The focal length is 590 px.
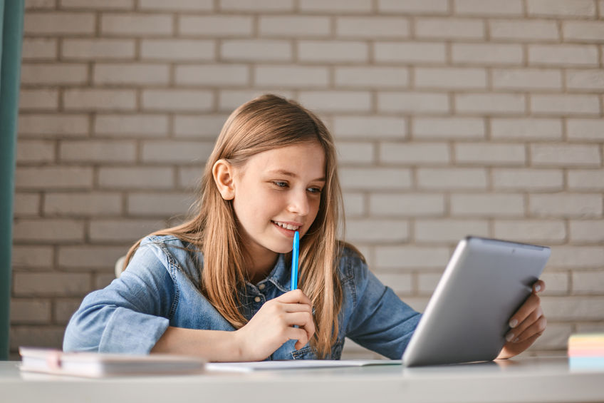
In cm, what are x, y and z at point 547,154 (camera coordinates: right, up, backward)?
(91, 17, -218)

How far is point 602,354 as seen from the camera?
0.91 metres

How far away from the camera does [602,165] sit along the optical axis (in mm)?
2191

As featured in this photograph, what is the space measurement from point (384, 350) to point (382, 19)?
1232 millimetres

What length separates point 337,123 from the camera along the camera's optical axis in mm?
2129

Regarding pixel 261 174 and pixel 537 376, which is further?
pixel 261 174

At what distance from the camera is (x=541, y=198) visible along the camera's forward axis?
2164 millimetres

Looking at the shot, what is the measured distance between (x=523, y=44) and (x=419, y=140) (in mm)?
550

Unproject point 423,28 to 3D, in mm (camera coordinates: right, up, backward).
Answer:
(451, 640, -2184)

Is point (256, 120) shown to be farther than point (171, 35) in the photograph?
No

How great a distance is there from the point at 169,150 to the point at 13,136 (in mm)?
547

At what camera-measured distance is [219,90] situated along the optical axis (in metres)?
2.11

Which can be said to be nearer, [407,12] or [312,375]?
[312,375]

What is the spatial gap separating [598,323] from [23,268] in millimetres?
2046

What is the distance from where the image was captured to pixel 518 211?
2.15 metres

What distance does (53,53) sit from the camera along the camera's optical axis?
209 centimetres

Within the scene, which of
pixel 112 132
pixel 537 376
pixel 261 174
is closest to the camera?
pixel 537 376

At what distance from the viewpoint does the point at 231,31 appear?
2.13 meters

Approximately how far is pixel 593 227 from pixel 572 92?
508 millimetres

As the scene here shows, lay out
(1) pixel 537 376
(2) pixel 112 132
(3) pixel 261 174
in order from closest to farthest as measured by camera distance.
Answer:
(1) pixel 537 376 → (3) pixel 261 174 → (2) pixel 112 132

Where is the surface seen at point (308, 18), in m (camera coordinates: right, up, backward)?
(0.02, 0.67, -2.15)

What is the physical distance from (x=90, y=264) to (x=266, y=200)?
3.17 feet

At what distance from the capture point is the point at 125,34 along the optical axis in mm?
2113
